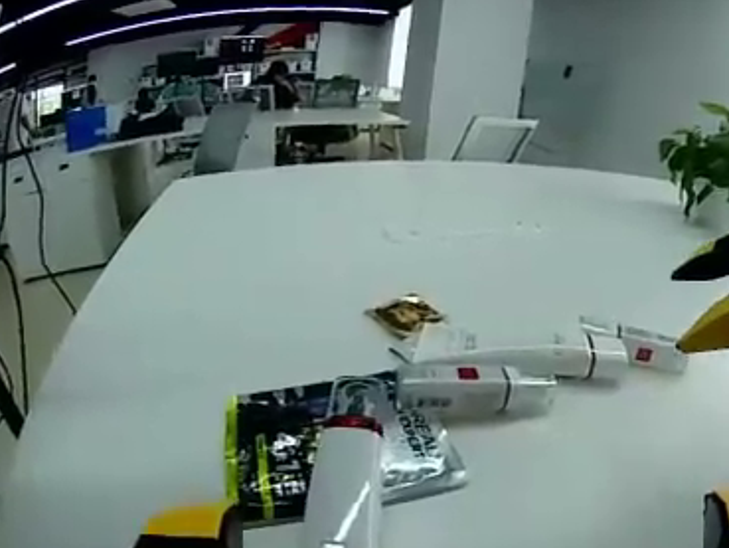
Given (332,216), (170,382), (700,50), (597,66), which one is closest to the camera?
(170,382)

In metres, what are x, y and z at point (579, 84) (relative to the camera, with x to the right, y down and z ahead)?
(1.676, -1.643, 2.890)

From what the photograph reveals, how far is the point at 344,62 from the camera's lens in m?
6.207

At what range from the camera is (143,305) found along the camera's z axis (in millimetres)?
457

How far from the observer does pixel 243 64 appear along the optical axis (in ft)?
15.139

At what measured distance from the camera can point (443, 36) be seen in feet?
8.313

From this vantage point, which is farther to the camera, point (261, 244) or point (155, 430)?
point (261, 244)

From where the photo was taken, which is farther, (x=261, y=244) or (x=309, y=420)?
(x=261, y=244)

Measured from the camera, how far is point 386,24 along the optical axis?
6.043 meters

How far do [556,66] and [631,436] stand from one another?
3770mm

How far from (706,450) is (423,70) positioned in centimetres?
303.4

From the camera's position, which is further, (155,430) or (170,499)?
(155,430)

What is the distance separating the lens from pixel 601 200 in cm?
92.5

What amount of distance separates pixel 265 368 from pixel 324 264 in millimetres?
215

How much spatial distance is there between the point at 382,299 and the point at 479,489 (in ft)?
0.841

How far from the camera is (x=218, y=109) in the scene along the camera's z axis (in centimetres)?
205.7

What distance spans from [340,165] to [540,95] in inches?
121.56

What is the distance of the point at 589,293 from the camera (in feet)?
1.540

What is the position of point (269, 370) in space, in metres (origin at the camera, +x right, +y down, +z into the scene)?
(-0.086, 0.081, 0.354)

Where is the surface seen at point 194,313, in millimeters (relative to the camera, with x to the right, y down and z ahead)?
(-193, 39, 441)

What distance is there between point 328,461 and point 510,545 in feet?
0.384

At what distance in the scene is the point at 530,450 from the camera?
0.856 ft

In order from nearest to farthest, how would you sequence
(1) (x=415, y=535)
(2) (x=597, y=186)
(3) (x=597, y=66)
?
(1) (x=415, y=535), (2) (x=597, y=186), (3) (x=597, y=66)
